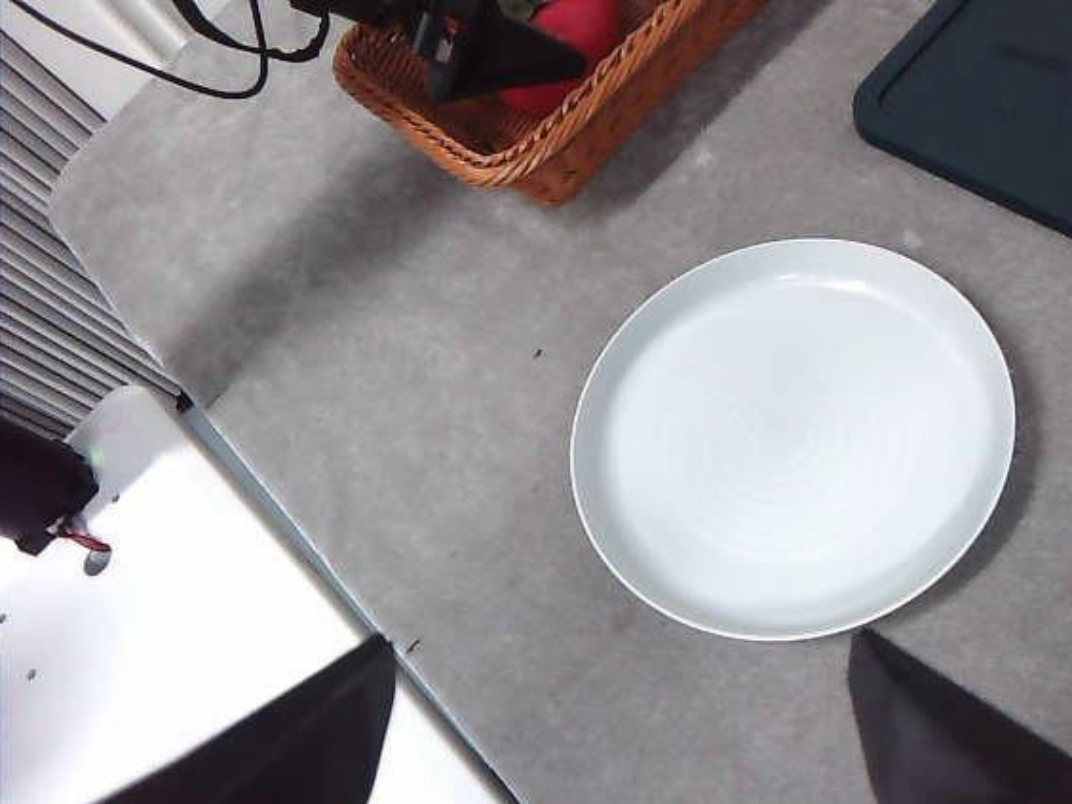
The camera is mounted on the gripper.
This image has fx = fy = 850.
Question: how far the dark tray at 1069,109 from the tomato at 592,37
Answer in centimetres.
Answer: 23.0

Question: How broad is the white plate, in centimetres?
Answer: 18.5

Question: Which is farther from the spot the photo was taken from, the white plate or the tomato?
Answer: tomato

